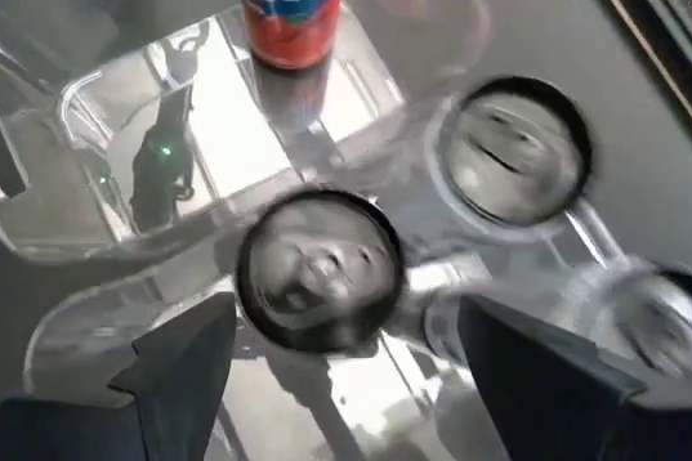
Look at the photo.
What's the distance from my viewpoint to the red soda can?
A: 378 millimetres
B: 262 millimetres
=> B
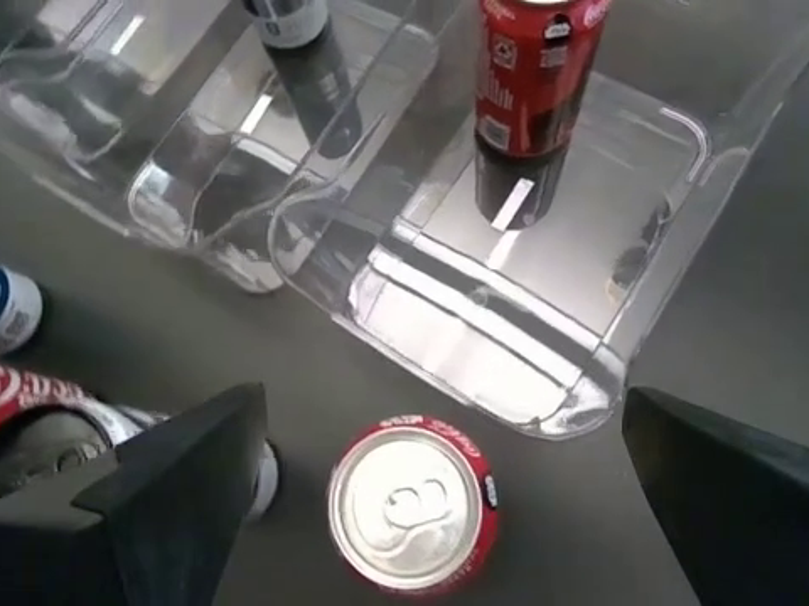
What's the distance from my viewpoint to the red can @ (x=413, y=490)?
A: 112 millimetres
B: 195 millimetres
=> B
